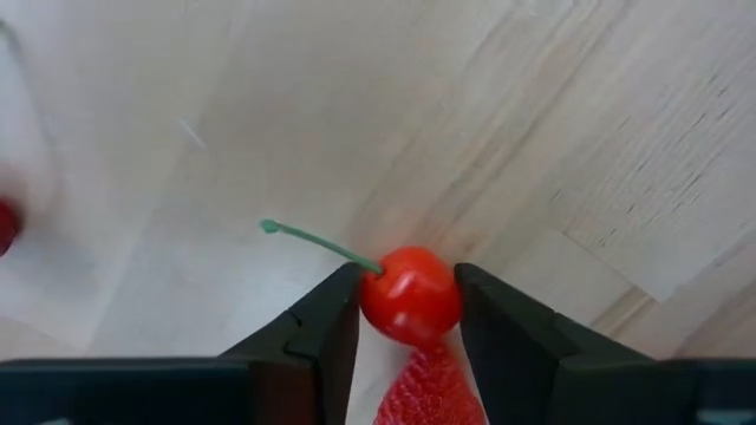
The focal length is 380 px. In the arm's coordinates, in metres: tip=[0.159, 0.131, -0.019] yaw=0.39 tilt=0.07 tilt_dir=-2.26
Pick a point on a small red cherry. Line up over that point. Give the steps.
Small red cherry: pixel (411, 294)
Spot straight below the gripper: (416, 282)
Error right in the image ≈ -0.002 m
Error up in the image ≈ 0.006 m, ignoring height (the point only appears below the landing spot because of the viewpoint)
Image right, in the arm's axes = (cos(yaw), sin(yaw)) = (cos(0.39), sin(0.39)) = (0.925, 0.380)
Image up, in the arm's axes = (-sin(yaw), cos(yaw)) = (-0.380, 0.925)
Move = error right × image right + error up × image up = -0.002 × (0.925, 0.380) + 0.006 × (-0.380, 0.925) = (-0.004, 0.005) m
Goal = tip + move = (0.159, 0.131) + (-0.004, 0.005) = (0.155, 0.136) m
Length of the move = √((-0.004)² + 0.005²) = 0.006 m
Lined up already (within 0.02 m)? 0.006 < 0.02, so yes
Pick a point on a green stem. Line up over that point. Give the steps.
Green stem: pixel (319, 241)
Spot straight below the gripper: (416, 282)
Error right in the image ≈ -0.026 m
Error up in the image ≈ 0.015 m
Image right, in the arm's axes = (cos(yaw), sin(yaw)) = (cos(0.39), sin(0.39)) = (0.925, 0.380)
Image up, in the arm's axes = (-sin(yaw), cos(yaw)) = (-0.380, 0.925)
Move = error right × image right + error up × image up = -0.026 × (0.925, 0.380) + 0.015 × (-0.380, 0.925) = (-0.030, 0.004) m
Goal = tip + move = (0.159, 0.131) + (-0.030, 0.004) = (0.129, 0.135) m
Length of the move = √((-0.030)² + 0.004²) = 0.030 m
Lined up already (within 0.02 m)? 0.030 ≥ 0.02, so no
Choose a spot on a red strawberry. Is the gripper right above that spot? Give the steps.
Red strawberry: pixel (428, 390)
Spot straight below the gripper: (416, 282)
Error right in the image ≈ 0.003 m
Error up in the image ≈ -0.024 m
Image right, in the arm's axes = (cos(yaw), sin(yaw)) = (cos(0.39), sin(0.39)) = (0.925, 0.380)
Image up, in the arm's axes = (-sin(yaw), cos(yaw)) = (-0.380, 0.925)
Move = error right × image right + error up × image up = 0.003 × (0.925, 0.380) + (-0.024) × (-0.380, 0.925) = (0.012, -0.021) m
Goal = tip + move = (0.159, 0.131) + (0.012, -0.021) = (0.171, 0.110) m
Length of the move = √(0.012² + (-0.021)²) = 0.024 m
Lined up (within 0.02 m)? 0.024 ≥ 0.02, so no
